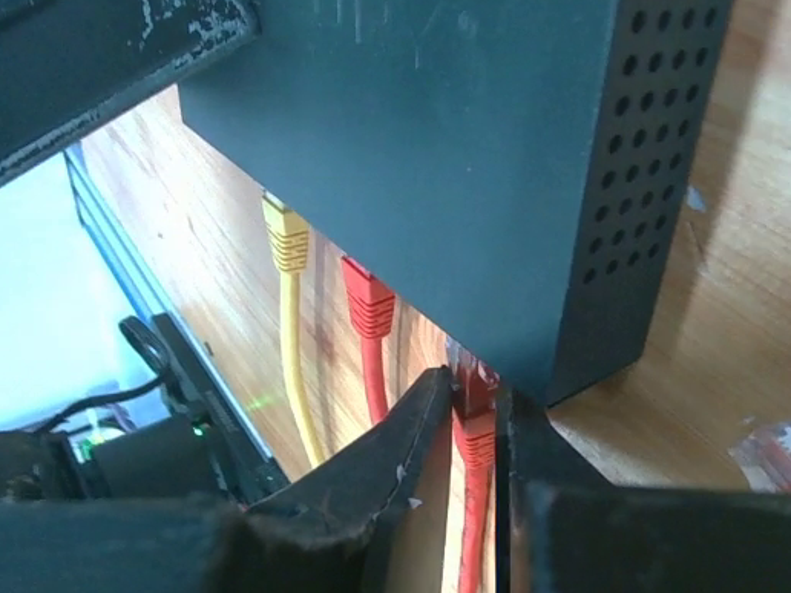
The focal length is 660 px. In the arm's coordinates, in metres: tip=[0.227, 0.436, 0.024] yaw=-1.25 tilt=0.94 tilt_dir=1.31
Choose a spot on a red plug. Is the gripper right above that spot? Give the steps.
Red plug: pixel (474, 422)
Spot straight below the gripper: (466, 386)
Error right in the image ≈ 0.003 m
Error up in the image ≈ -0.008 m
Image right, in the arm's axes = (cos(yaw), sin(yaw)) = (cos(-1.25), sin(-1.25)) = (0.315, -0.949)
Image up, in the arm's axes = (-sin(yaw), cos(yaw)) = (0.949, 0.315)
Move = error right × image right + error up × image up = 0.003 × (0.315, -0.949) + (-0.008) × (0.949, 0.315) = (-0.007, -0.005) m
Goal = tip + move = (0.227, 0.436) + (-0.007, -0.005) = (0.220, 0.431) m
Length of the move = √((-0.007)² + (-0.005)²) = 0.009 m
Lined up (within 0.02 m)? 0.009 < 0.02, so yes
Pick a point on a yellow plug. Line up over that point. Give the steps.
Yellow plug: pixel (287, 235)
Spot straight below the gripper: (466, 386)
Error right in the image ≈ -0.074 m
Error up in the image ≈ 0.020 m
Image right, in the arm's axes = (cos(yaw), sin(yaw)) = (cos(-1.25), sin(-1.25)) = (0.315, -0.949)
Image up, in the arm's axes = (-sin(yaw), cos(yaw)) = (0.949, 0.315)
Move = error right × image right + error up × image up = -0.074 × (0.315, -0.949) + 0.020 × (0.949, 0.315) = (-0.004, 0.077) m
Goal = tip + move = (0.227, 0.436) + (-0.004, 0.077) = (0.223, 0.513) m
Length of the move = √((-0.004)² + 0.077²) = 0.077 m
Lined up before the move (within 0.02 m)? 0.077 ≥ 0.02, so no
